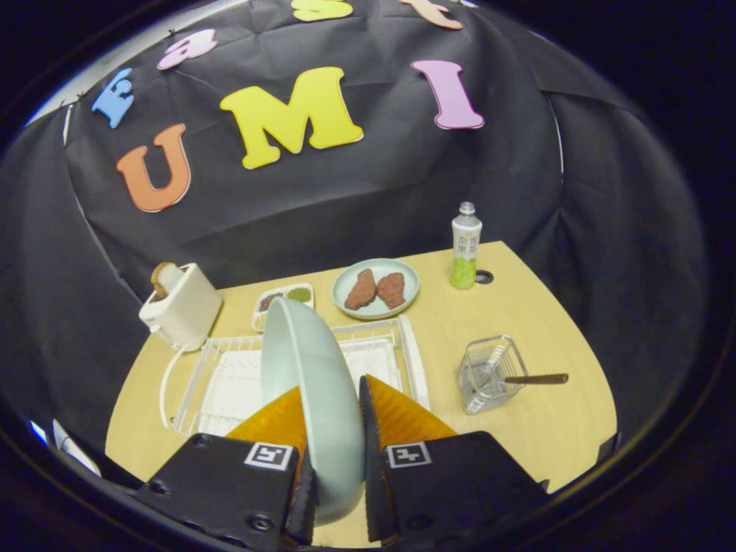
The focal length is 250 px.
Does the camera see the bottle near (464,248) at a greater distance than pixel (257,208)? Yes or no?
No
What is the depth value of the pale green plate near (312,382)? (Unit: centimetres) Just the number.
8.9
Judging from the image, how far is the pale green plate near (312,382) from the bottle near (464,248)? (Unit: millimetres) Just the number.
449
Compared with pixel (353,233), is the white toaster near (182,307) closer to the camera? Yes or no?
Yes
